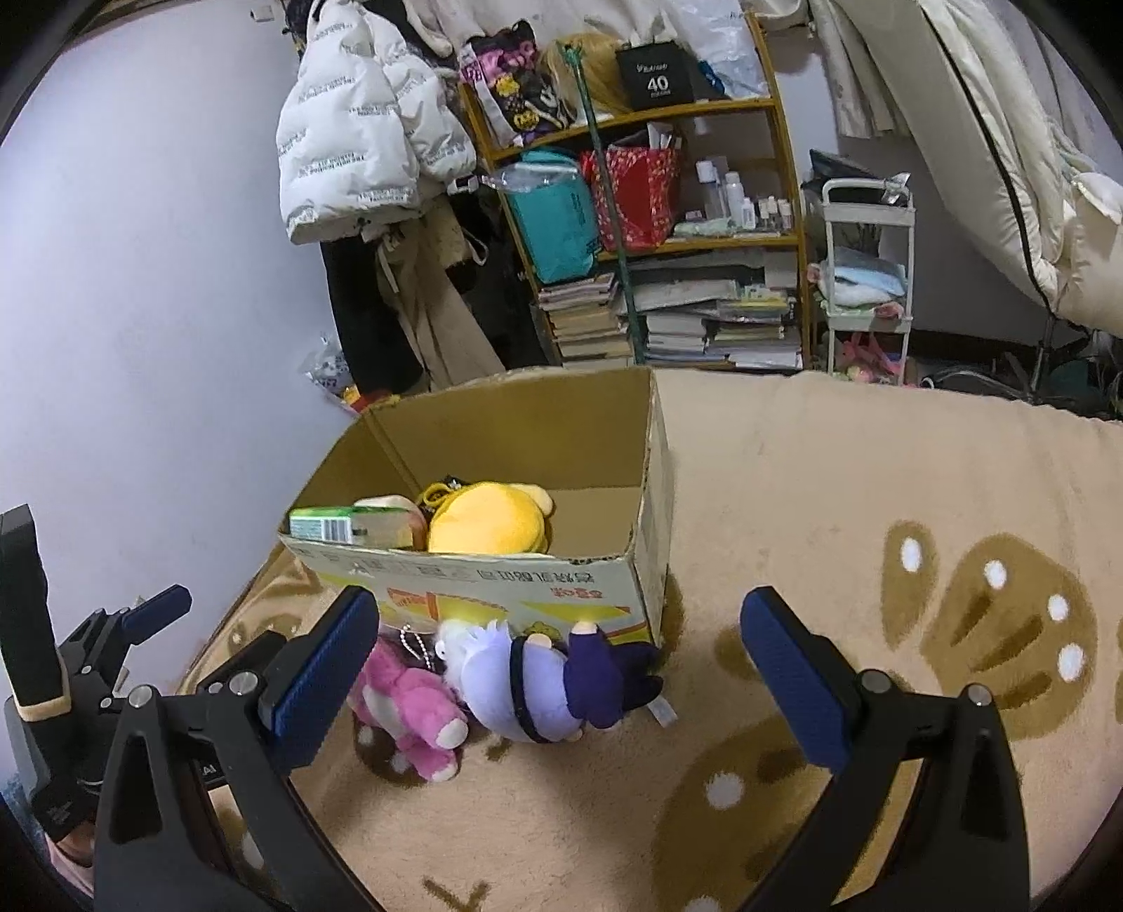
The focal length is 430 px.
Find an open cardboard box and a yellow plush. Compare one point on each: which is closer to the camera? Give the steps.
Open cardboard box: pixel (491, 575), depth ≈ 19.9 cm
Yellow plush: pixel (488, 522), depth ≈ 29.9 cm
Compare the depths: 19.9 < 29.9
Answer: open cardboard box
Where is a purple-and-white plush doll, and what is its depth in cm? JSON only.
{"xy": [540, 680], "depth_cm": 19.7}
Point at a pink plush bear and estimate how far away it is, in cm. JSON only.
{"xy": [414, 708], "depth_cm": 20.9}
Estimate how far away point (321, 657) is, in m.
0.075
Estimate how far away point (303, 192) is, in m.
0.591
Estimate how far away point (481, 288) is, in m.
1.151
